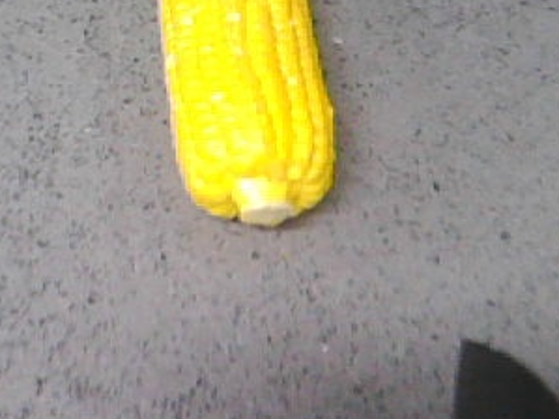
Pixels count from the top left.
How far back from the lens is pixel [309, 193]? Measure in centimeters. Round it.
That's 28 cm.
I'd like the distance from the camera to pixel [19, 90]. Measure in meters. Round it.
It's 0.32 m away.
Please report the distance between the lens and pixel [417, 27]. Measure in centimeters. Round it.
It's 35 cm away.
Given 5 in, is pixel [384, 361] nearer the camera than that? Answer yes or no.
No.
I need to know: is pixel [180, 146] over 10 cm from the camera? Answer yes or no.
Yes.
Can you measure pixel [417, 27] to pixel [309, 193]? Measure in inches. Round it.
I'd say 4 in.
